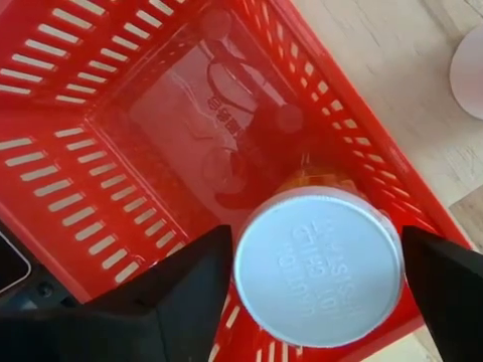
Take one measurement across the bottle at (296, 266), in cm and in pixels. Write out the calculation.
Physical size ≈ 4.7 cm
Edge pixels: (233, 266), (404, 266)
Size in pixels = 404 − 233 = 171 px
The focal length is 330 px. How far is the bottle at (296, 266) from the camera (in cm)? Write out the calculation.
Depth = focal length × physical size ÷ size in pixels = 330 × 4.7 ÷ 171 = 9.1 cm
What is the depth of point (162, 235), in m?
0.159
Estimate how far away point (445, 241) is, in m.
0.091
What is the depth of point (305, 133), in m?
0.149
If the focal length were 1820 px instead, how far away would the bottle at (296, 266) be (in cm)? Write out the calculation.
Depth = focal length × physical size ÷ size in pixels = 1820 × 4.7 ÷ 171 = 50.0 cm
